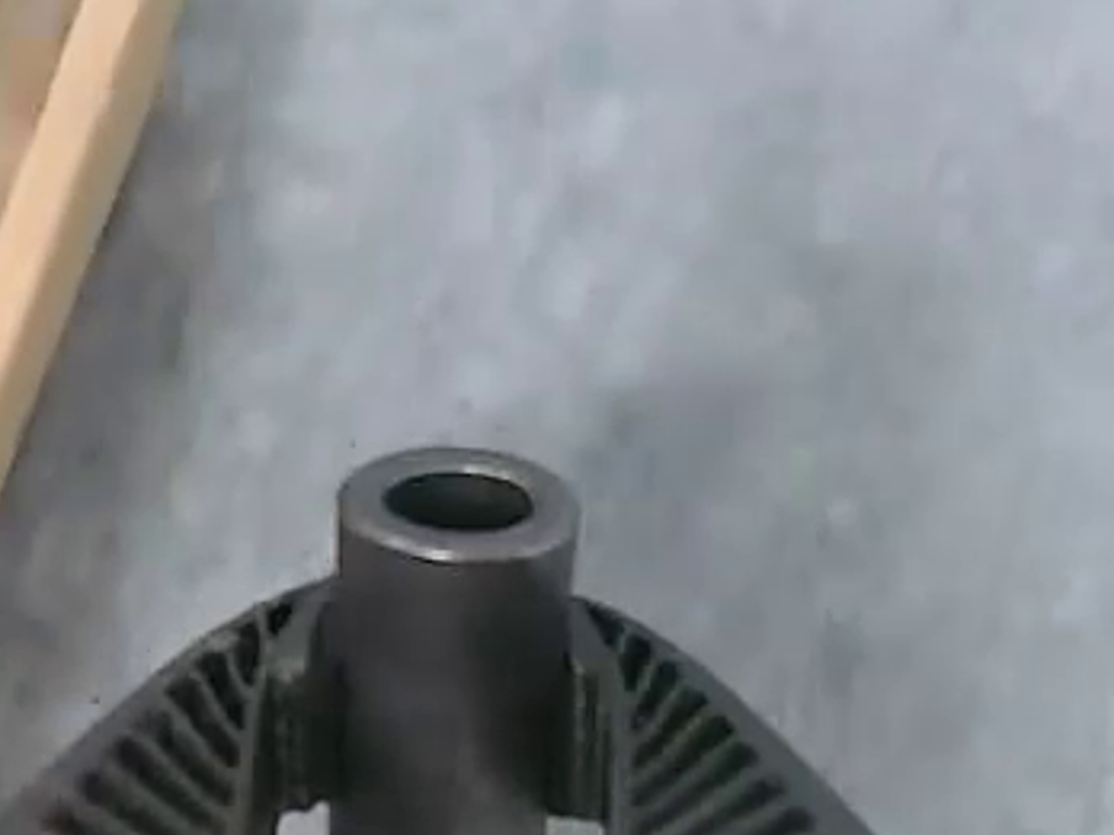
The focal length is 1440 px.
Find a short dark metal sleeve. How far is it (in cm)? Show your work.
Position in the image: (449, 612)
Endpoints: (337, 682), (564, 697)
Size in the image = √((564 − 337)² + (697 − 682)²) = 227 px
Physical size ≈ 1.8 cm
Distance from the camera = focal length × physical size / size in the image = 1440 × 1.8 / 227 = 11.4 cm
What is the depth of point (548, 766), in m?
0.120
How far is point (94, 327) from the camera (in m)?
0.189
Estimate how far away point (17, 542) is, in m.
0.177
